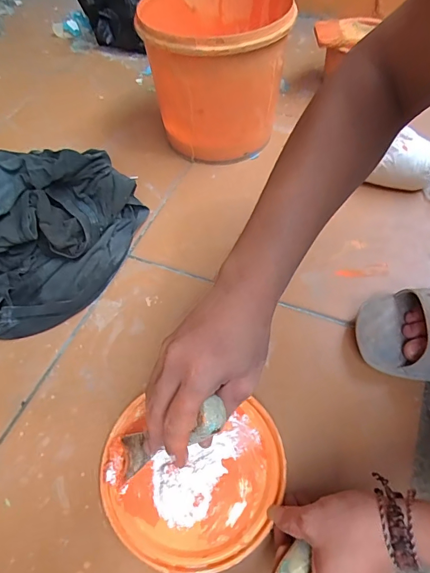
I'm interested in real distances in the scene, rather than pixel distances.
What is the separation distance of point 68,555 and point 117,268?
1.062ft

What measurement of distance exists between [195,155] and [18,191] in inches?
10.79

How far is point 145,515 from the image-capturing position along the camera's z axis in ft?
1.208

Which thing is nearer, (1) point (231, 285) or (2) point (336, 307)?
(1) point (231, 285)

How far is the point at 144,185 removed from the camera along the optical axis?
643 millimetres

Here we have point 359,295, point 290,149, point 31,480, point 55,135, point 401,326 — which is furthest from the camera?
point 55,135

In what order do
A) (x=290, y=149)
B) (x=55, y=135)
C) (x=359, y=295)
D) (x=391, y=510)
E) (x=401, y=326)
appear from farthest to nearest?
(x=55, y=135) → (x=359, y=295) → (x=401, y=326) → (x=290, y=149) → (x=391, y=510)

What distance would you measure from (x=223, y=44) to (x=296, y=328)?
0.369 m

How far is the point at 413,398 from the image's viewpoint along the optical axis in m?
0.427

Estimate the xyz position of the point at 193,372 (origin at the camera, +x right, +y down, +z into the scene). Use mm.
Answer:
(-14, 56, 259)

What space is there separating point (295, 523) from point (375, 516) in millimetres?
68

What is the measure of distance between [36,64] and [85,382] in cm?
81.5

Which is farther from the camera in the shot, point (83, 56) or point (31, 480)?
point (83, 56)

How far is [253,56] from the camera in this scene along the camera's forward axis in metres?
0.527

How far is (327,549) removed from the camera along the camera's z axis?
0.285 m

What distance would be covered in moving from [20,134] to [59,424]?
22.62 inches

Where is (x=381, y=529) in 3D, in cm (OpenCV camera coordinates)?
(11.6, 17.0, 27.7)

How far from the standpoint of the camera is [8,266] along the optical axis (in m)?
0.533

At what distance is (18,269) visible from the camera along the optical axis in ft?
1.747

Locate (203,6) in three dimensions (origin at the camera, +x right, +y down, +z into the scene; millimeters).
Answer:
(-19, -460, 660)

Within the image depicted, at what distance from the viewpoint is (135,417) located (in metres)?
0.417

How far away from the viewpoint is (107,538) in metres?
0.363
